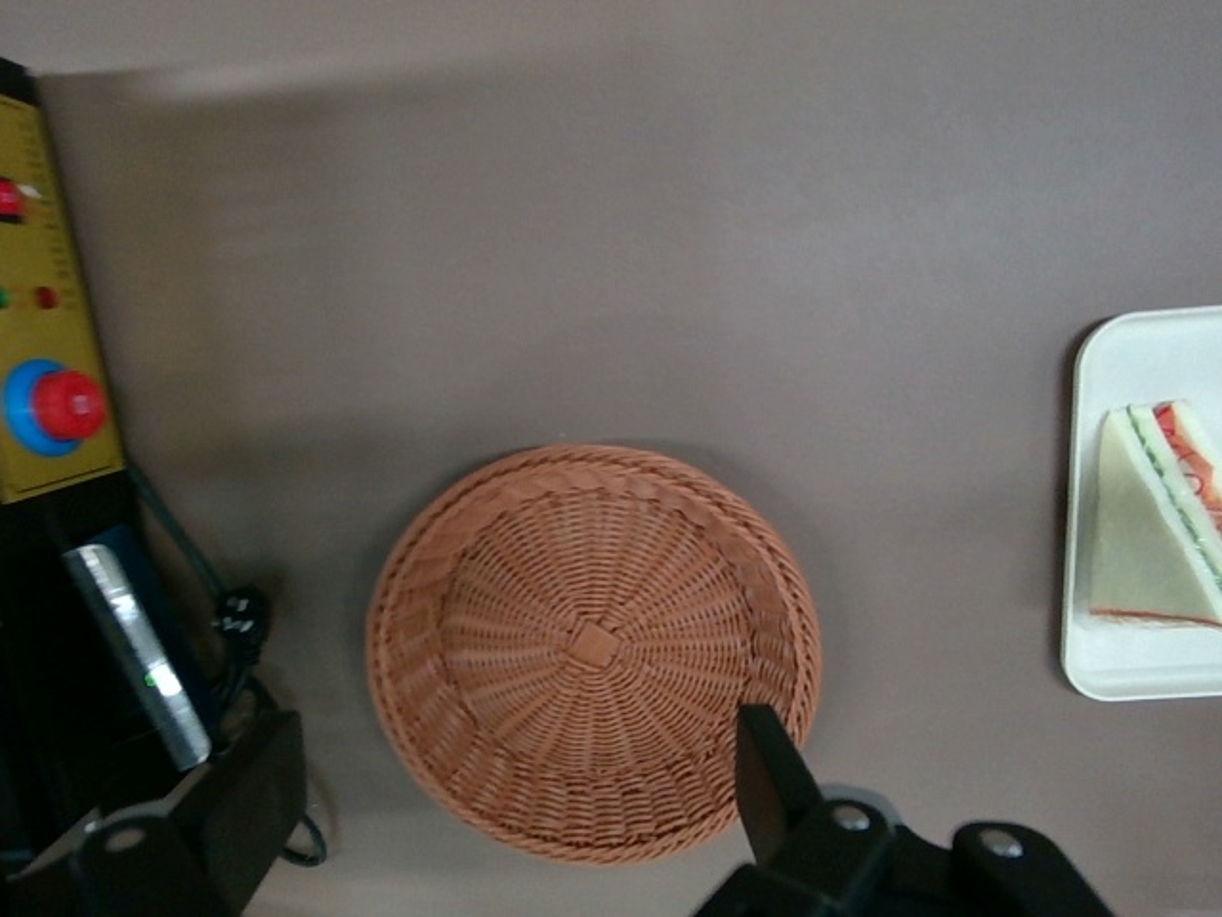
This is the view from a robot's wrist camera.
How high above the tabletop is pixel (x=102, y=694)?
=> ~8.7 cm
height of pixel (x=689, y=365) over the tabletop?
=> ~0.0 cm
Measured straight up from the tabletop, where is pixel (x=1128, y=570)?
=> ~2.8 cm
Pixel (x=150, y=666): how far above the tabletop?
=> ~9.9 cm
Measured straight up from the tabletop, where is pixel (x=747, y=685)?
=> ~2.1 cm
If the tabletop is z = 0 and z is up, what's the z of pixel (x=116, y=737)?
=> ~8.4 cm
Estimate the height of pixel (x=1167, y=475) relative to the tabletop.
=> ~2.5 cm
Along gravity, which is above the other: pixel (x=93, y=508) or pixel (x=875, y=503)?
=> Pixel (x=93, y=508)
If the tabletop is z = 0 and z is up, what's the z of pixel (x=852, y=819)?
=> ~40.2 cm
